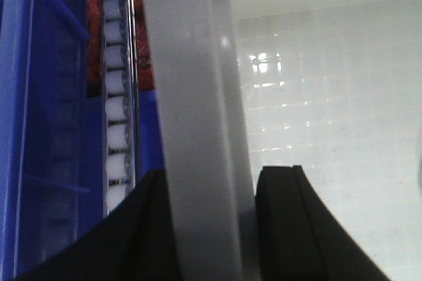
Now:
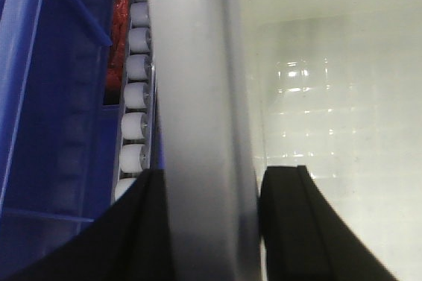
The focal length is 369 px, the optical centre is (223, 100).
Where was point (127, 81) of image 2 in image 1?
[107, 70]
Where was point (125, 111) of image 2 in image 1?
[107, 96]
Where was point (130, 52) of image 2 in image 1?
[107, 44]
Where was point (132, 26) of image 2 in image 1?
[106, 20]
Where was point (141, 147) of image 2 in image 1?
[124, 126]
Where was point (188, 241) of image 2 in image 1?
moved
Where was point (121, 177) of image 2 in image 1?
[109, 153]
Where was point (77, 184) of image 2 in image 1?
[72, 160]
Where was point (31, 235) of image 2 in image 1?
[43, 199]
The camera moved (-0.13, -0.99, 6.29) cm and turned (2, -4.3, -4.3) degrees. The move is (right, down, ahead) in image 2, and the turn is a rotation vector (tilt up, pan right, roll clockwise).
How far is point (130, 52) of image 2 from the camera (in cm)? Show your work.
Match in image 1: (107, 44)
Lens distortion: small
Without the rotation = (107, 44) rotated by (-2, 4.3, 4.3) degrees = (141, 51)
Disparity in x = 141 - 130 = 11 px
Pixels from centre = 141 - 223 = -82 px
Depth = (focal length * move right - pixels from centre * move ahead) / disparity = (369 * (-0.13) - (-82) * 6.29) / 11 = (-47.97 - (-515.78)) / 11 = 467.81 / 11 = 42.5 cm
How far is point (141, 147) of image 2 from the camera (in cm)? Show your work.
Match in image 1: (124, 126)
Lens distortion: small
Without the rotation = (124, 126) rotated by (-2, 4.3, 4.3) degrees = (151, 132)
Disparity in y = 132 - 147 = -15 px
Pixels from centre = 132 - 100 = 32 px
Depth = (focal length * move down - pixels from centre * move ahead) / disparity = (369 * (-0.99) - 32 * 6.29) / (-15) = (-365.31 - 201.28) / (-15) = -566.59 / (-15) = 37.8 cm
